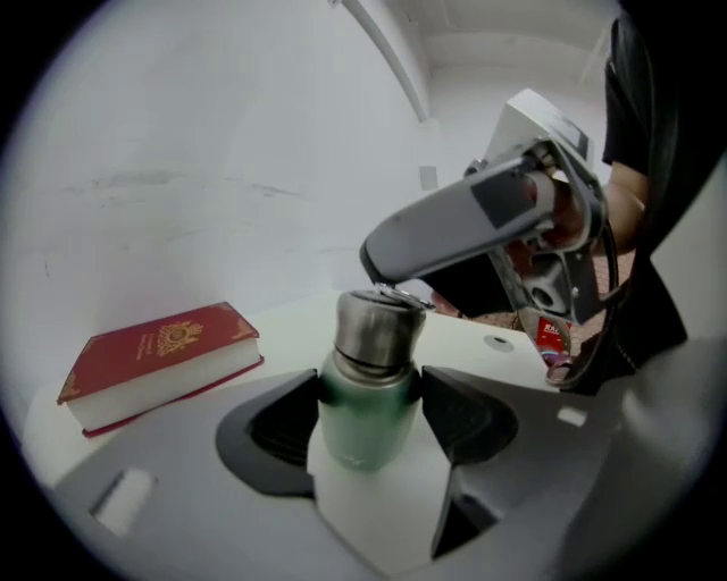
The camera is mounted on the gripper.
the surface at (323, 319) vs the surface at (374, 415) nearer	The surface at (374, 415).
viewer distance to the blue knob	No blue knob in this image.
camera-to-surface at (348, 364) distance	3.9 inches.
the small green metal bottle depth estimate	3.8 inches.
